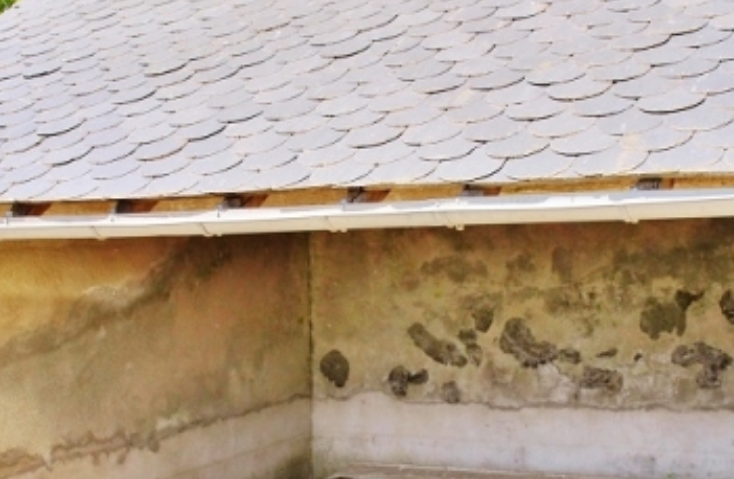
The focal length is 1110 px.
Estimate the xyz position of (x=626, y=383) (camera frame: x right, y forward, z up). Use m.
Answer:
(1.66, 7.01, -0.93)

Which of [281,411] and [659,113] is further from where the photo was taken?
[281,411]

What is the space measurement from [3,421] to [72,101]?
5.96 feet

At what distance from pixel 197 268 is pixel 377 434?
181cm

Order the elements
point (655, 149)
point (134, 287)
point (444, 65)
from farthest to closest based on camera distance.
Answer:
1. point (134, 287)
2. point (444, 65)
3. point (655, 149)

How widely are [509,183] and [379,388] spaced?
3.75m

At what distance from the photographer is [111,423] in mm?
6348

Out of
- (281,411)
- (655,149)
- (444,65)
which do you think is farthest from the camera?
(281,411)

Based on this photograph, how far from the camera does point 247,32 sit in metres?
6.77

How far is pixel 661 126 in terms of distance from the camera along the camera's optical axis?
4.36 metres

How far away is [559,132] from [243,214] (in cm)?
134

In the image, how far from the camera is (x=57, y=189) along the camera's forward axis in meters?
5.15

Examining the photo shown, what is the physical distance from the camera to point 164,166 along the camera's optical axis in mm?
5144

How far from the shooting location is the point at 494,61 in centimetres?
542

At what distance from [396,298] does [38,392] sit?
8.67 ft

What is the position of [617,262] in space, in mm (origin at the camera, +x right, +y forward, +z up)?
(1608, 7042, -148)

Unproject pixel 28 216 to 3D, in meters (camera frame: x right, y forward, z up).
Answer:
(-1.53, 5.11, 0.10)

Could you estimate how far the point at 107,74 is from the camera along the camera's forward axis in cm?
667

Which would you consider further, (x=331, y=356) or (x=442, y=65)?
(x=331, y=356)

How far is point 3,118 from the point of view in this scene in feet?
20.8

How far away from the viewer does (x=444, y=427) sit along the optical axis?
752 cm

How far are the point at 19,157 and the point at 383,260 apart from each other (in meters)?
2.84
